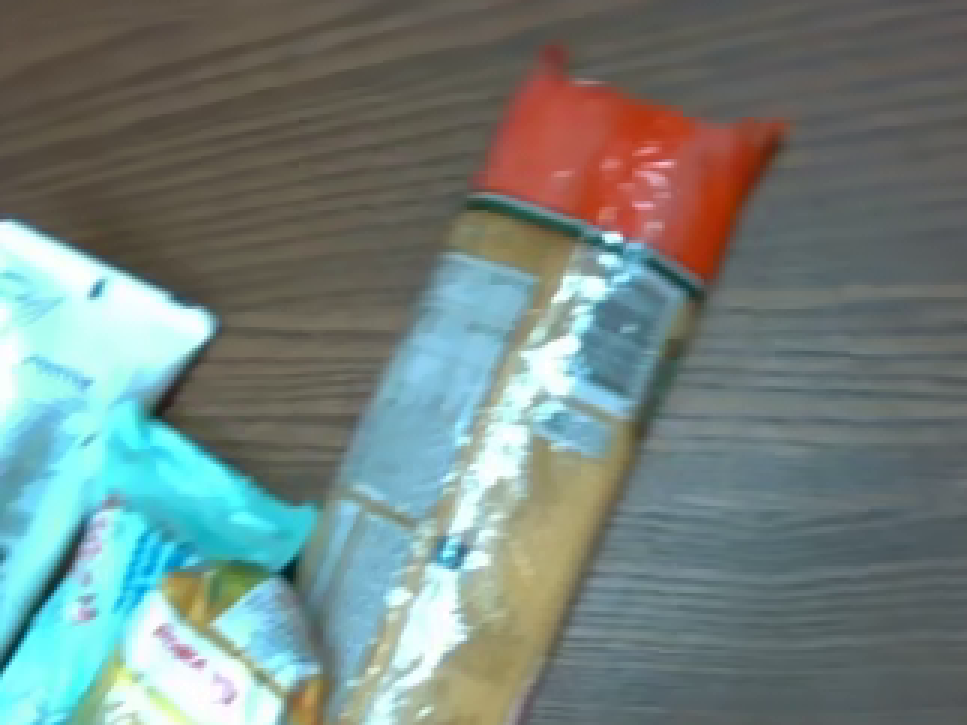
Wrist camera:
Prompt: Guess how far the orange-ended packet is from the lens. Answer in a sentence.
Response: Its depth is about 28.4 centimeters.

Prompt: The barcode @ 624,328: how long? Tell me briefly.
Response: Maybe 4.2 centimeters.

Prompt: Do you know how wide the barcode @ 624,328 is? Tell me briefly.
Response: Approximately 2.6 centimeters.

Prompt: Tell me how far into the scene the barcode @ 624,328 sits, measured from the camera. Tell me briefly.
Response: Depth: 28.7 centimeters.

